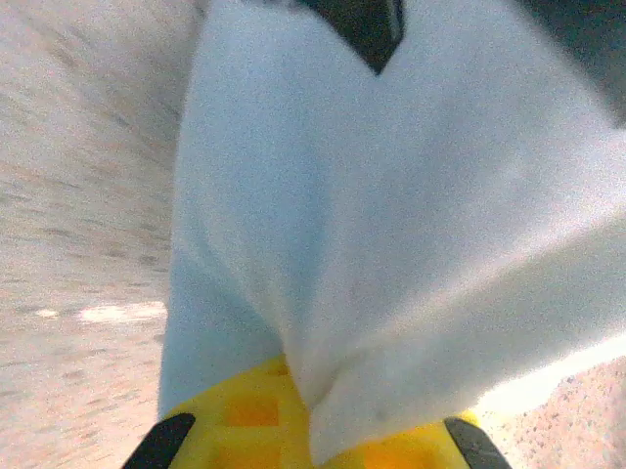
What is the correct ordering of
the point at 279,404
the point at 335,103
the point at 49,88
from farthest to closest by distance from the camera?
the point at 335,103
the point at 49,88
the point at 279,404

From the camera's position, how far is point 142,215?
0.112m

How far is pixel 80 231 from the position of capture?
0.107 metres

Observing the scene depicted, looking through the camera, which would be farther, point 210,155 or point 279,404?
point 210,155

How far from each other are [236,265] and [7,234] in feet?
0.201

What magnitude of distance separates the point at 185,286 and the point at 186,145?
1.61 inches

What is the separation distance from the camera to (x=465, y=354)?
0.235 ft

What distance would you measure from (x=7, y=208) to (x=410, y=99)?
11.7cm

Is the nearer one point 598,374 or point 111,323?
point 111,323

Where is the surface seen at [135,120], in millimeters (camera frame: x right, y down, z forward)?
(-48, -31, 103)

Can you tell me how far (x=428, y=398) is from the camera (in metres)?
0.067

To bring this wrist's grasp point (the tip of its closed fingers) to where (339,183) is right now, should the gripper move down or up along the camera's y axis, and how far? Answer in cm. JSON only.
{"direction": "up", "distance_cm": 4.9}

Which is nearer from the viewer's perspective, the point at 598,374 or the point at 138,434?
the point at 138,434

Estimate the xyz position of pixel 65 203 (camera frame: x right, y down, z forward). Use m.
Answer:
(-0.068, -0.008, 0.103)

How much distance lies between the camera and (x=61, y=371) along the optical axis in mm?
118

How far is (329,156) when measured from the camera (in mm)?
113

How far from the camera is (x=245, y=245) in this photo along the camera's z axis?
0.103 metres

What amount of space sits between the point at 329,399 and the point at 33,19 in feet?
0.351

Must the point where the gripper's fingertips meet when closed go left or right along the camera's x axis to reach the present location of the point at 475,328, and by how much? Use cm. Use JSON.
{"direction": "right", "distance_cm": 3.0}

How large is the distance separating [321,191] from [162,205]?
0.155 ft

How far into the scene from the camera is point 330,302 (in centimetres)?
8.4

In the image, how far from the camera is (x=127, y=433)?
0.134 metres

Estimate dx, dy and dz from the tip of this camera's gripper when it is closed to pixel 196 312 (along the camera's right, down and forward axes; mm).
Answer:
(-34, -12, 14)

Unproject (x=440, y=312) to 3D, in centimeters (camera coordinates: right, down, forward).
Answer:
(2.5, 1.6, 7.6)

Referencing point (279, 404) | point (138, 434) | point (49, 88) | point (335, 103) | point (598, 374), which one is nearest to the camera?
point (279, 404)

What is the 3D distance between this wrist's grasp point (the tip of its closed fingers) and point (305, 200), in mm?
46
